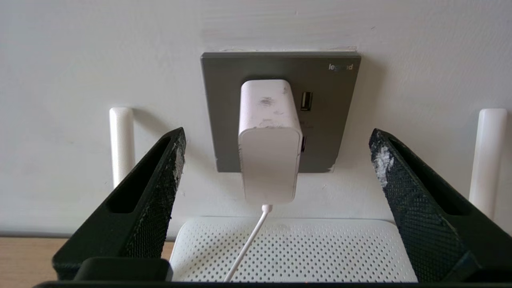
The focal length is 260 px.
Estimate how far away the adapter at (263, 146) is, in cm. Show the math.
True size ~ 3.0 cm
Edges: (238, 146), (301, 146)
Apparent size = 301 - 238 = 63 px
Distance from the camera = focal length * true size / apparent size = 260 * 3.0 / 63 = 12.4 cm
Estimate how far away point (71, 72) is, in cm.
16.6
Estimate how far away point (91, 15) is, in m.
0.142
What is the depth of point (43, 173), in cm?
23.0
